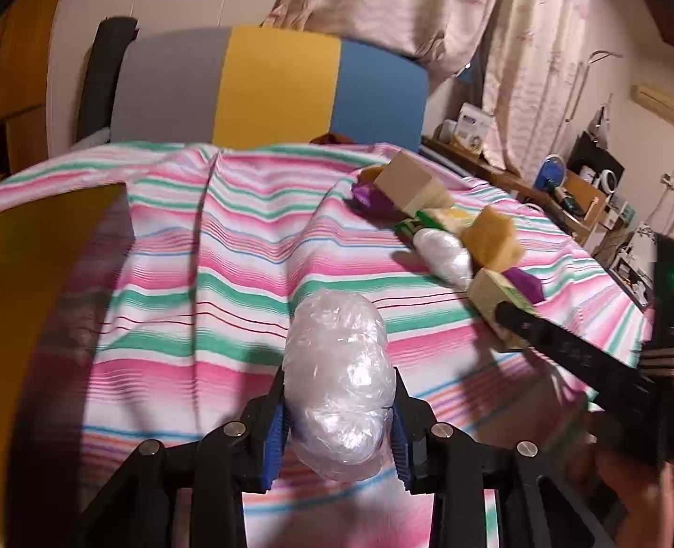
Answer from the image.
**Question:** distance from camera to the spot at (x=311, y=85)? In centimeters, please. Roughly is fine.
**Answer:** 80 centimeters, roughly.

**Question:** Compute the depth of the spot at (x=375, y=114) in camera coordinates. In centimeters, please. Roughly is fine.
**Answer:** 91 centimeters or so.

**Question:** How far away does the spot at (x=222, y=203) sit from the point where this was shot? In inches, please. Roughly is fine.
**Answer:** It's about 10 inches away.

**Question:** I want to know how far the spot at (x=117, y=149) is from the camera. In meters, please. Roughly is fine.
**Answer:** Its depth is about 0.35 meters.

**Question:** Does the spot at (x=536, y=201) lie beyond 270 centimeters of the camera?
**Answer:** No

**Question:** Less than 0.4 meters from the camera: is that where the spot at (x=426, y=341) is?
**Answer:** Yes

